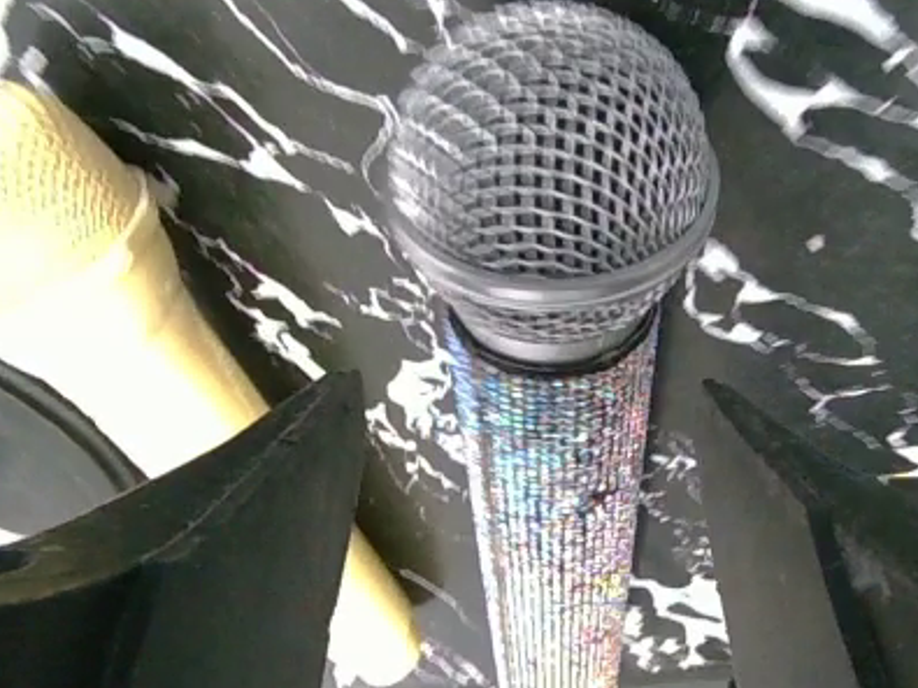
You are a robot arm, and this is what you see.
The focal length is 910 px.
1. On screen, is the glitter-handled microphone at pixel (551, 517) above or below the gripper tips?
below
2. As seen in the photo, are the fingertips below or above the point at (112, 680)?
above
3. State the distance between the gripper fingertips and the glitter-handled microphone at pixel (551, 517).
approx 4.6 centimeters
